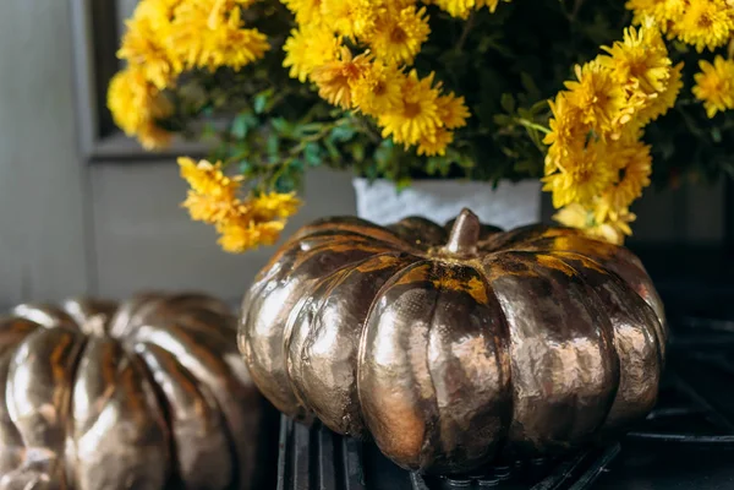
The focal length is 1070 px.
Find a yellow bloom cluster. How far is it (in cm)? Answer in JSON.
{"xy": [609, 134], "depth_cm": 67.8}
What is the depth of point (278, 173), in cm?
81.8
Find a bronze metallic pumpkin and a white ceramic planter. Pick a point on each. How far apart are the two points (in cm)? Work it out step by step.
Bronze metallic pumpkin: pixel (455, 336), depth ≈ 61.4 cm
White ceramic planter: pixel (449, 200), depth ≈ 86.5 cm
Difference in the image plane ≈ 9.0 cm
Depth difference = 86.5 - 61.4 = 25.1 cm
Distance = √(difference in the image plane² + depth difference²) = √(9.0² + 25.1²) = 26.7 cm
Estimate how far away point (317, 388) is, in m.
0.65
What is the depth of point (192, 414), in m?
0.80
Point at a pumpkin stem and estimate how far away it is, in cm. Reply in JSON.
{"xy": [464, 234], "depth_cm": 69.7}
